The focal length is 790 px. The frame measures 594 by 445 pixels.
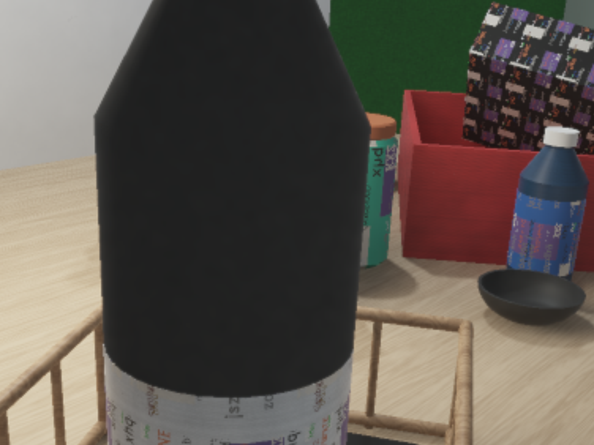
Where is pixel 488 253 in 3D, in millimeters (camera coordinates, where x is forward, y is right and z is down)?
(821, 199, 32)

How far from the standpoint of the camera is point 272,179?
22.1 cm

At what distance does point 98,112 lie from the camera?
0.795 ft

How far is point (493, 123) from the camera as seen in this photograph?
42.05 inches

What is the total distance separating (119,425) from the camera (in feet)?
0.86

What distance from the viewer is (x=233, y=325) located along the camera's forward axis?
0.762 ft

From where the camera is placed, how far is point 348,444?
1.565 ft

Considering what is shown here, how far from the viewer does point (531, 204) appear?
0.74 m

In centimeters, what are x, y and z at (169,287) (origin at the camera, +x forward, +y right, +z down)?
(23.1, -3.7, 1.9)

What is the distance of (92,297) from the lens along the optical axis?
694mm

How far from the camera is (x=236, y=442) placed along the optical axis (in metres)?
0.24
